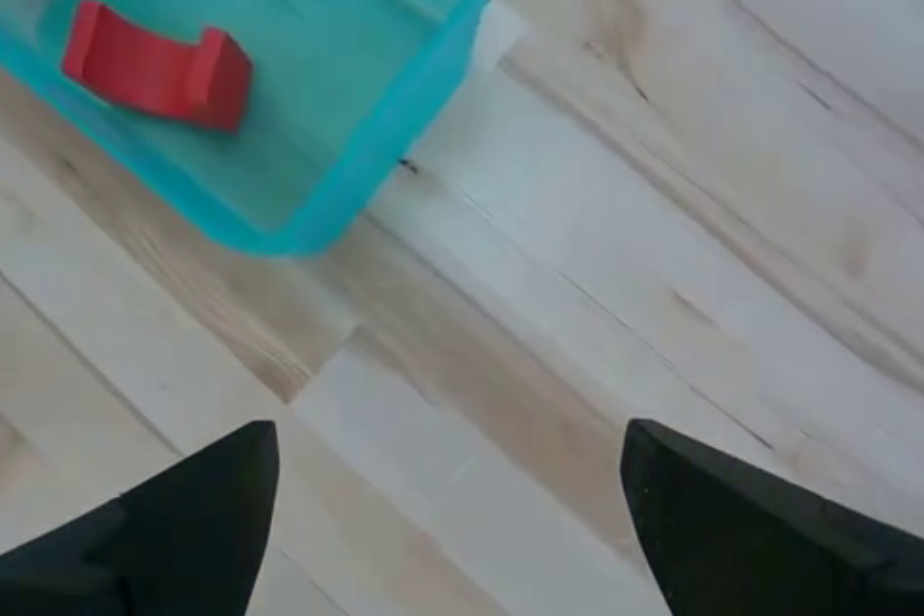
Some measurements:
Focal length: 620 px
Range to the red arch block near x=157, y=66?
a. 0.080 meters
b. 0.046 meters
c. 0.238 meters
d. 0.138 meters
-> c. 0.238 meters
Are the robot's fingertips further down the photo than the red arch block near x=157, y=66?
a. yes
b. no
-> a. yes
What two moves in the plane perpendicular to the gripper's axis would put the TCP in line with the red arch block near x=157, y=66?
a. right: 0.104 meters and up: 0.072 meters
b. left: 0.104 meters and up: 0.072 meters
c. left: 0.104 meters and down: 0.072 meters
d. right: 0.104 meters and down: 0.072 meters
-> b. left: 0.104 meters and up: 0.072 meters
